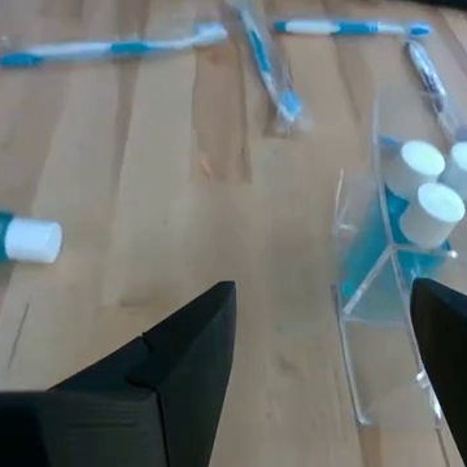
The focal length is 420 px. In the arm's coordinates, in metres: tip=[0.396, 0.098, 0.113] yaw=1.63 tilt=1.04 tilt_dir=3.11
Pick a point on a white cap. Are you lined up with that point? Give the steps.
White cap: pixel (33, 240)
Where the gripper would land if lowered straight down: (274, 425)
Error right in the image ~ -0.132 m
Error up in the image ~ 0.077 m
Image right, in the arm's axes = (cos(yaw), sin(yaw)) = (cos(1.63), sin(1.63)) = (-0.059, 0.998)
Image up, in the arm's axes = (-sin(yaw), cos(yaw)) = (-0.998, -0.059)
Move = error right * image right + error up * image up = -0.132 * (-0.059, 0.998) + 0.077 * (-0.998, -0.059) = (-0.069, -0.136) m
New position = tip + move = (0.396, 0.098) + (-0.069, -0.136) = (0.327, -0.038) m
Length of the move = sqrt((-0.069)**2 + (-0.136)**2) = 0.153 m
Lined up (within 0.02 m)? 0.153 >= 0.02, so no
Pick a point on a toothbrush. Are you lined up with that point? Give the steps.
Toothbrush: pixel (30, 57)
Where the gripper would land if lowered straight down: (274, 425)
Error right in the image ~ -0.197 m
Error up in the image ~ 0.247 m
Image right, in the arm's axes = (cos(yaw), sin(yaw)) = (cos(1.63), sin(1.63)) = (-0.059, 0.998)
Image up, in the arm's axes = (-sin(yaw), cos(yaw)) = (-0.998, -0.059)
Move = error right * image right + error up * image up = -0.197 * (-0.059, 0.998) + 0.247 * (-0.998, -0.059) = (-0.235, -0.211) m
New position = tip + move = (0.396, 0.098) + (-0.235, -0.211) = (0.161, -0.113) m
Length of the move = sqrt((-0.235)**2 + (-0.211)**2) = 0.316 m
Lined up (within 0.02 m)? 0.316 >= 0.02, so no
